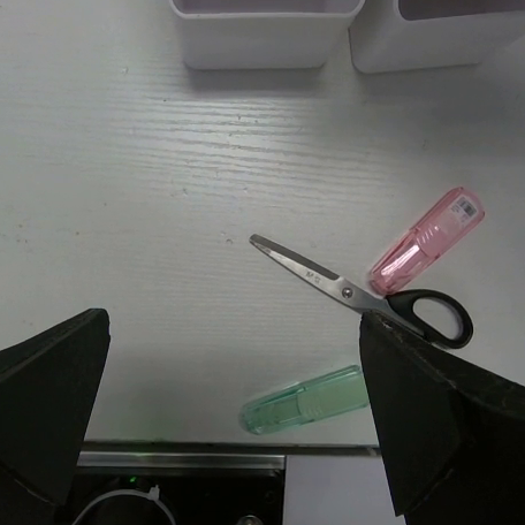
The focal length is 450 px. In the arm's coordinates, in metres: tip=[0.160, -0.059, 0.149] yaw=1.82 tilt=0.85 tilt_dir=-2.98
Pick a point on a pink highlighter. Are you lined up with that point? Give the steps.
Pink highlighter: at (457, 213)
Where the gripper would land, going straight down: (219, 288)
Error right in the picture ~ 0.150 m
Error up in the picture ~ 0.049 m
Picture right, in the arm's axes = (cos(yaw), sin(yaw)) = (cos(1.82), sin(1.82)) = (-0.247, 0.969)
Picture up, in the arm's axes = (-sin(yaw), cos(yaw)) = (-0.969, -0.247)
Move = error right * picture right + error up * picture up = 0.150 * (-0.247, 0.969) + 0.049 * (-0.969, -0.247) = (-0.085, 0.133) m
Goal = tip + move = (0.160, -0.059) + (-0.085, 0.133) = (0.075, 0.074) m
Length of the move = sqrt((-0.085)**2 + 0.133**2) = 0.158 m
Lined up (within 0.02 m)? 0.158 >= 0.02, so no
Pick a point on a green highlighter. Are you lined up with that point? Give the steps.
Green highlighter: at (329, 395)
Where the gripper would land, going straight down: (219, 288)
Error right in the picture ~ 0.070 m
Error up in the picture ~ -0.068 m
Picture right, in the arm's axes = (cos(yaw), sin(yaw)) = (cos(1.82), sin(1.82)) = (-0.247, 0.969)
Picture up, in the arm's axes = (-sin(yaw), cos(yaw)) = (-0.969, -0.247)
Move = error right * picture right + error up * picture up = 0.070 * (-0.247, 0.969) + (-0.068) * (-0.969, -0.247) = (0.049, 0.085) m
Goal = tip + move = (0.160, -0.059) + (0.049, 0.085) = (0.209, 0.026) m
Length of the move = sqrt(0.049**2 + 0.085**2) = 0.098 m
Lined up (within 0.02 m)? 0.098 >= 0.02, so no
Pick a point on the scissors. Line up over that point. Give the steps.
Scissors: at (396, 306)
Where the gripper would land, going straight down: (219, 288)
Error right in the picture ~ 0.115 m
Error up in the picture ~ -0.012 m
Picture right, in the arm's axes = (cos(yaw), sin(yaw)) = (cos(1.82), sin(1.82)) = (-0.247, 0.969)
Picture up, in the arm's axes = (-sin(yaw), cos(yaw)) = (-0.969, -0.247)
Move = error right * picture right + error up * picture up = 0.115 * (-0.247, 0.969) + (-0.012) * (-0.969, -0.247) = (-0.017, 0.114) m
Goal = tip + move = (0.160, -0.059) + (-0.017, 0.114) = (0.143, 0.055) m
Length of the move = sqrt((-0.017)**2 + 0.114**2) = 0.115 m
Lined up before moving (within 0.02 m)? 0.115 >= 0.02, so no
